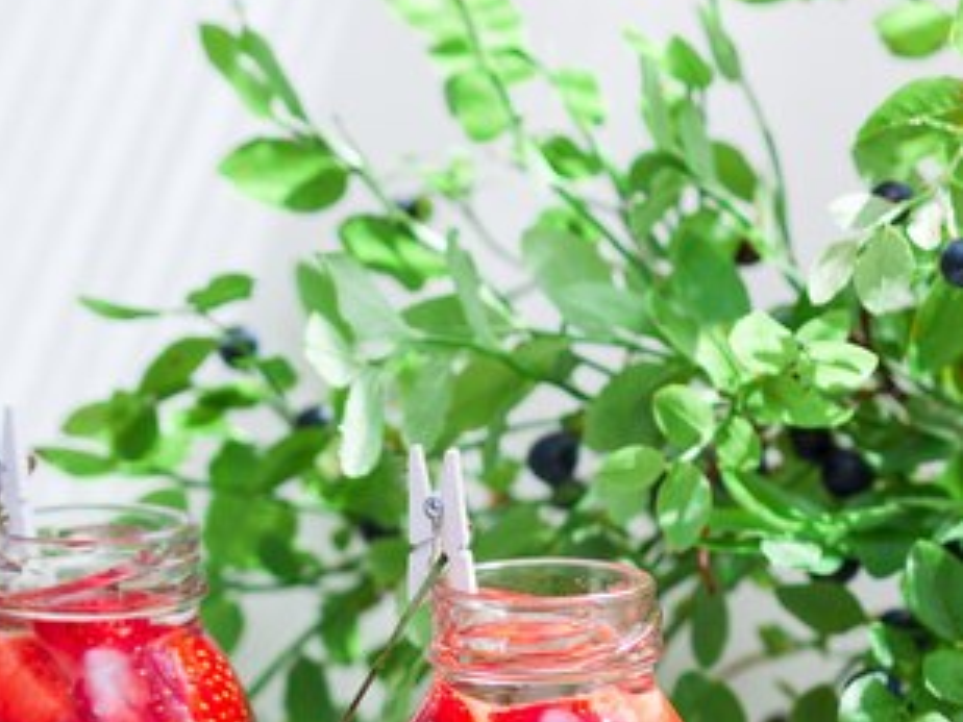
Depth-wise, of the bottle neck seen at 548,626 and point 173,185, the nearer is the bottle neck seen at 548,626.
The z-distance from the camera to the clothespin clip seen at 439,523 is 33 in.
Point 136,195 is farther from the camera than point 601,314 by 6 in.
The depth of point 136,89 is 40 in.
The distance from the bottle neck seen at 548,626 to point 136,89 is 9 in.
